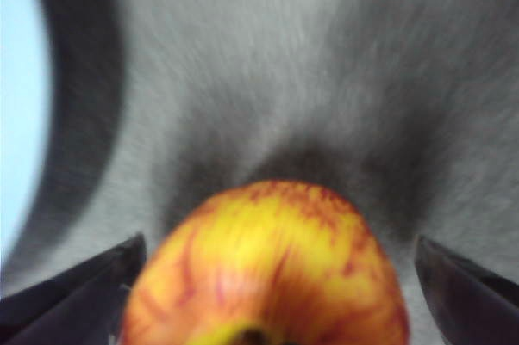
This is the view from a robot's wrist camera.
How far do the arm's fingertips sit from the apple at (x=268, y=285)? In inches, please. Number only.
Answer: 2.3
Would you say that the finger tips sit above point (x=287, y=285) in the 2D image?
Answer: yes
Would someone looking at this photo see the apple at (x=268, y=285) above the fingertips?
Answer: no
